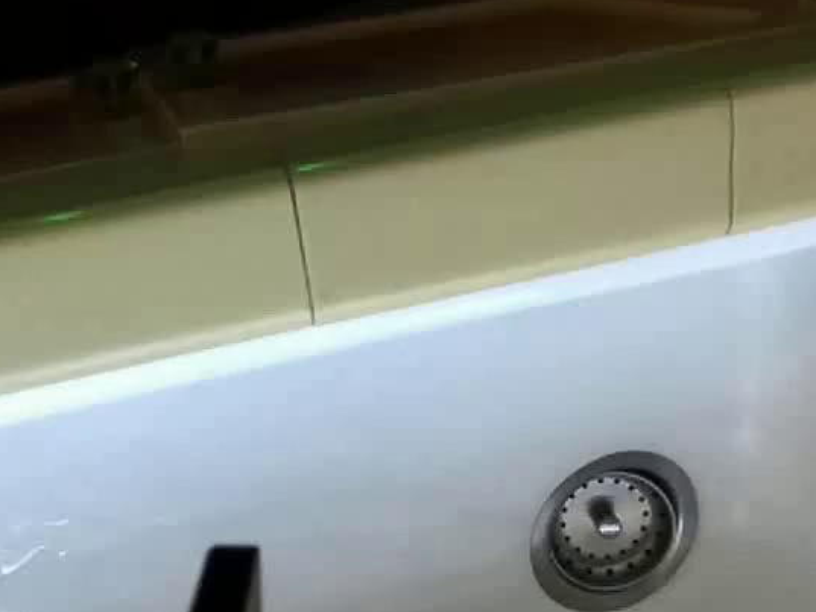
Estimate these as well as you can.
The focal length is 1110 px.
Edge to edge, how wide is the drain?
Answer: 10.9 cm.
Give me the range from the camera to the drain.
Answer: 67.4 cm.
